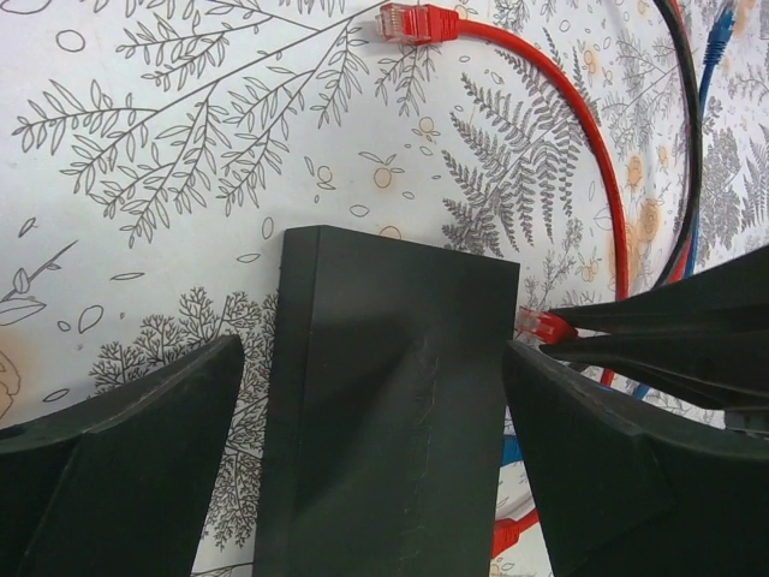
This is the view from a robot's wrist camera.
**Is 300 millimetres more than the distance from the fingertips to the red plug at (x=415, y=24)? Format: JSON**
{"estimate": true}

